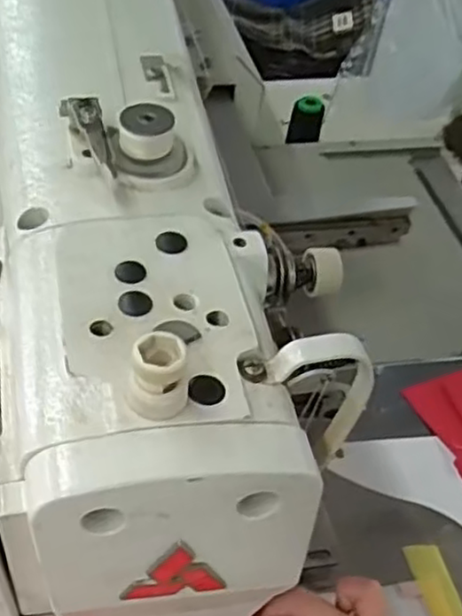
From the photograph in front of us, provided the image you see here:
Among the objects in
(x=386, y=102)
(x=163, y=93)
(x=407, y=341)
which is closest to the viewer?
(x=163, y=93)

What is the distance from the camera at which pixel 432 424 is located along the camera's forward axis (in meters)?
0.56

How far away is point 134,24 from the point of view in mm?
402

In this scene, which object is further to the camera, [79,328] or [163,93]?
[163,93]

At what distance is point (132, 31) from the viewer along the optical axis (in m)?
0.40

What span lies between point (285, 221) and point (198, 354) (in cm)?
40.6

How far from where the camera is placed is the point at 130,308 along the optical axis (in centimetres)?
24.7

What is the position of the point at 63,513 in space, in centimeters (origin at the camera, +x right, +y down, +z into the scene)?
(-5.1, 6.3, 20.4)

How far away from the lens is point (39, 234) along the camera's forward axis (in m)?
0.28

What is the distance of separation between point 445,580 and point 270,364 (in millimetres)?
305

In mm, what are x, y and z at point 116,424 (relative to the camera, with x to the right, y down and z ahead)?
(-36, 37, 212)

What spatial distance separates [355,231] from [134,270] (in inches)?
16.24

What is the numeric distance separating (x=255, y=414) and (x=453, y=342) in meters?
0.47

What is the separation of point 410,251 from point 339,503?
0.32m

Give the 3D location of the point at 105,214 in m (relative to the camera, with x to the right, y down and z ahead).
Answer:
(-0.051, -0.036, 0.284)

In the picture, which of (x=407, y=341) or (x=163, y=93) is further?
(x=407, y=341)

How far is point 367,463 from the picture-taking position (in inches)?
20.59

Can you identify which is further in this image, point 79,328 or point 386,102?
point 386,102

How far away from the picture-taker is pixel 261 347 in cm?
24.7

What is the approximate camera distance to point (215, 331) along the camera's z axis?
0.804 feet

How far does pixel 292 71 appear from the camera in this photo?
154.1cm

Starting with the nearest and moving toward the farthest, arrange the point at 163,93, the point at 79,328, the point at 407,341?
the point at 79,328 → the point at 163,93 → the point at 407,341

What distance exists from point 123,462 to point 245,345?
6.2 cm
